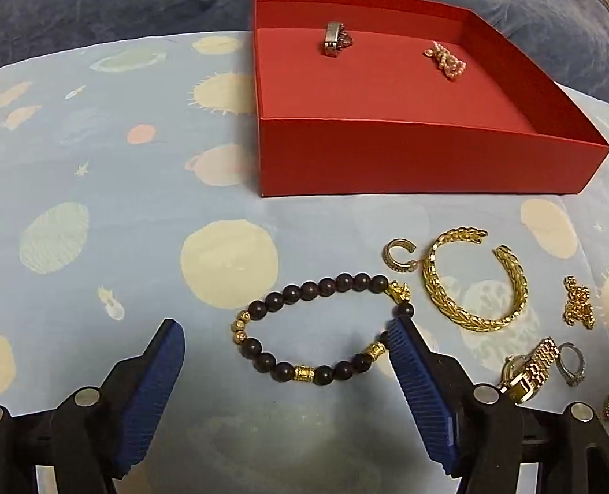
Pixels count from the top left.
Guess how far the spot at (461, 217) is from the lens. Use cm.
19.2 cm
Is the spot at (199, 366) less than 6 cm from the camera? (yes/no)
no
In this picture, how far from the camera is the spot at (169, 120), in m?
0.219 m
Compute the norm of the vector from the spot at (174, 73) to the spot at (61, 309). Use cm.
21.0 cm
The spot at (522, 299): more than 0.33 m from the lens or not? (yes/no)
no
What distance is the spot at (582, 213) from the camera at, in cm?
20.8 cm
